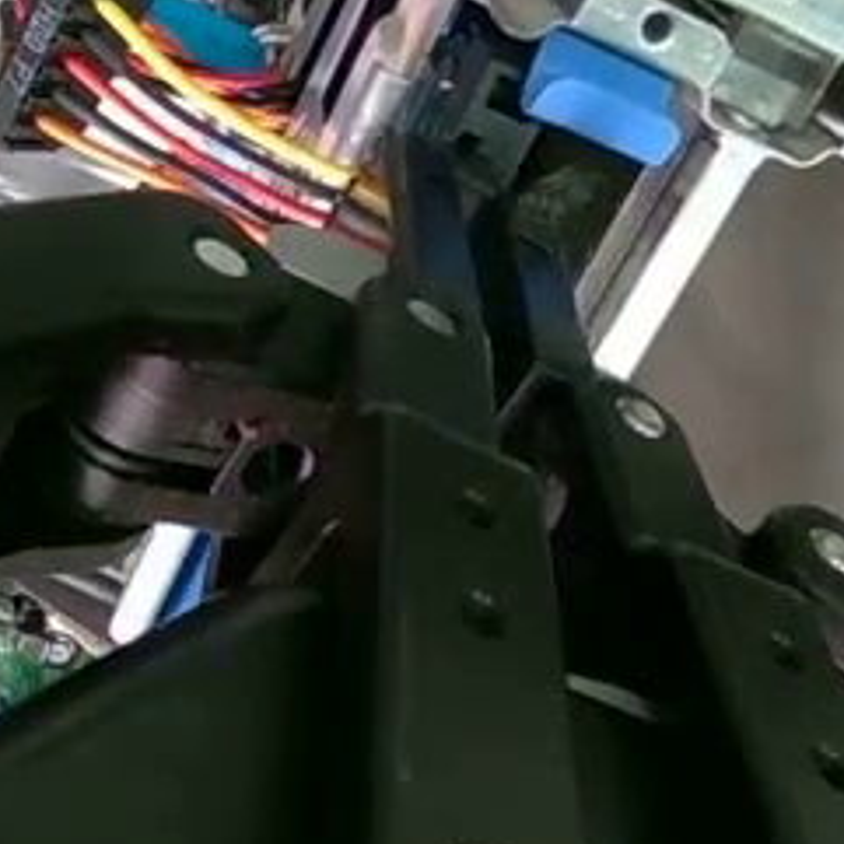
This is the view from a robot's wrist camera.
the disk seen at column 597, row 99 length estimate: 0.02 meters
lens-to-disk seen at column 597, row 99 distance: 0.15 meters
